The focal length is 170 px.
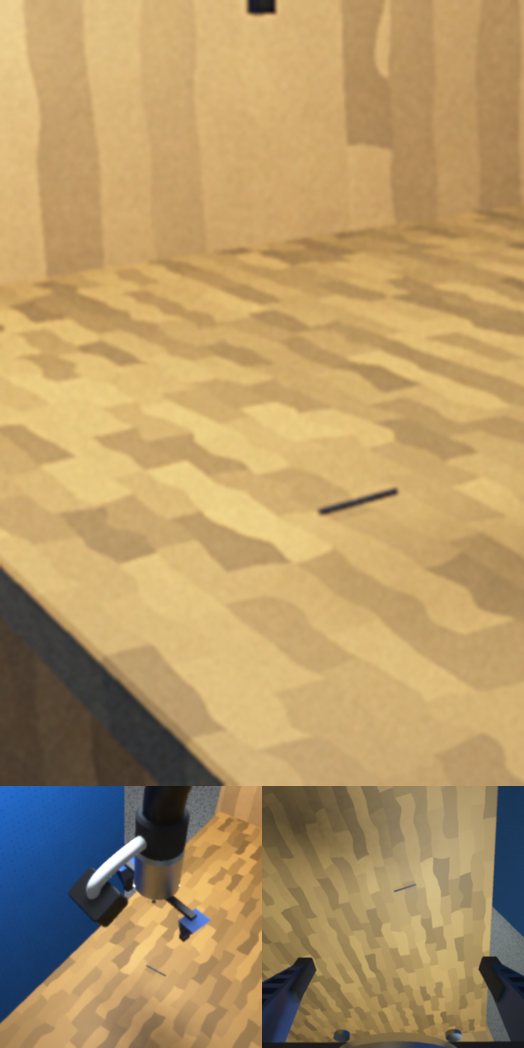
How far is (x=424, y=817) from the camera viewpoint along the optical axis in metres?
0.247

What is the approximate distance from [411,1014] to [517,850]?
2.692 feet

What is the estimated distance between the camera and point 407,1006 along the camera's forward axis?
487mm

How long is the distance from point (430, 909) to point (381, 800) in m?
0.190

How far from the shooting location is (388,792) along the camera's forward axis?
23.3 centimetres

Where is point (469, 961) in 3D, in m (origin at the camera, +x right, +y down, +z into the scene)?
(0.178, 0.104, 0.393)

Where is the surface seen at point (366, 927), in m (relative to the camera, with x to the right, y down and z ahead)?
(-0.053, 0.021, 0.348)

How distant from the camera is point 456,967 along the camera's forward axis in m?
0.403

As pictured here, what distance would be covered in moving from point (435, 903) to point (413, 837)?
121 mm

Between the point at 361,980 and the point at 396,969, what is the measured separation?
3.74 inches

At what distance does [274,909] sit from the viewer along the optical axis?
331mm

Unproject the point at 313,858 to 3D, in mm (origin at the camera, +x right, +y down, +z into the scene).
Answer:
(-127, -95, 280)

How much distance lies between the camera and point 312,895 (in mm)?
315

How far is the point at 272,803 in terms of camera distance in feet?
0.797

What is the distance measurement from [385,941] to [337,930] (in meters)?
0.103

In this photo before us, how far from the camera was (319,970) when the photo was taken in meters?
0.416

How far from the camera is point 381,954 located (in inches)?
15.23
